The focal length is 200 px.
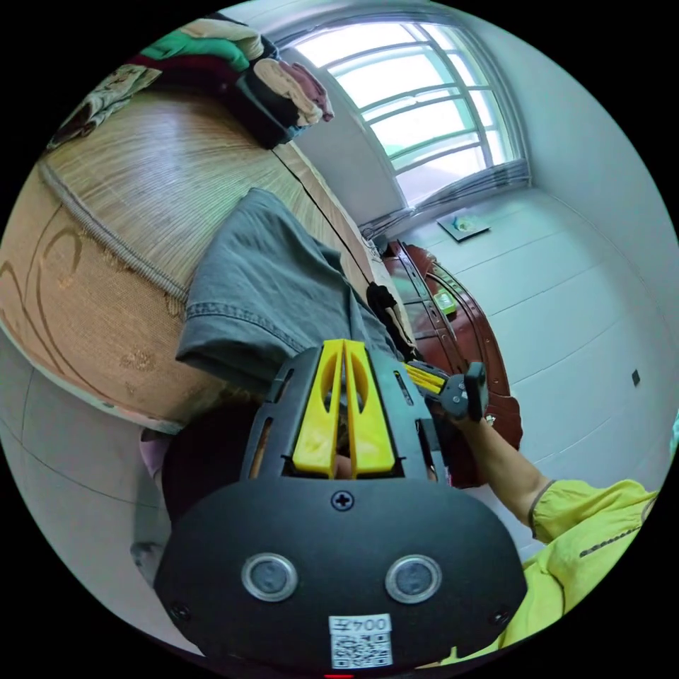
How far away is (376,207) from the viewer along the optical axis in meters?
2.107

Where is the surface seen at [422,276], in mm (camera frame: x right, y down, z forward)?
(800, -704, 1818)

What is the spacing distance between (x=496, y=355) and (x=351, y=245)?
4.231 ft

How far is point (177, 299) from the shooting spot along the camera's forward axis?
4.83 inches

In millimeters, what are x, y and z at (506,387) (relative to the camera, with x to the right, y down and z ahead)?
(1173, 286, 1122)

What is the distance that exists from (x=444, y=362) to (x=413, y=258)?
1314 mm

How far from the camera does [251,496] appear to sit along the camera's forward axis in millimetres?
45

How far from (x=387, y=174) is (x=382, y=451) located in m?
2.677

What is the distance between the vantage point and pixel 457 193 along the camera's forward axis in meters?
1.850

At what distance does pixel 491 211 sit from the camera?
1.714 m

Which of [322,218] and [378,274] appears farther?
[378,274]

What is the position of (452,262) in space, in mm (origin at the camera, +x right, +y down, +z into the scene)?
(1166, -899, 1813)

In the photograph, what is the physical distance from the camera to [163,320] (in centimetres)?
11.1

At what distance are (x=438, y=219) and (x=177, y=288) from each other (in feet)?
9.632

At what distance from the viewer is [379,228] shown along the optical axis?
228.4 centimetres

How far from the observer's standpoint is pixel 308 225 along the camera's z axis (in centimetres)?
47.4

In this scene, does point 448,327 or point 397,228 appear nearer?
point 448,327

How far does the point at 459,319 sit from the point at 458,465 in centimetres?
110.6

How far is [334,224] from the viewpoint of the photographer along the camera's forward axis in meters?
0.804

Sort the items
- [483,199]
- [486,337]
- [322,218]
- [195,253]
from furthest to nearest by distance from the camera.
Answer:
[483,199] > [486,337] > [322,218] > [195,253]

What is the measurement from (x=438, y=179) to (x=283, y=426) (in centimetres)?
302.5

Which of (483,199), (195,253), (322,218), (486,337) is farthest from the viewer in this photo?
(483,199)

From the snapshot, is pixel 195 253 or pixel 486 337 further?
pixel 486 337
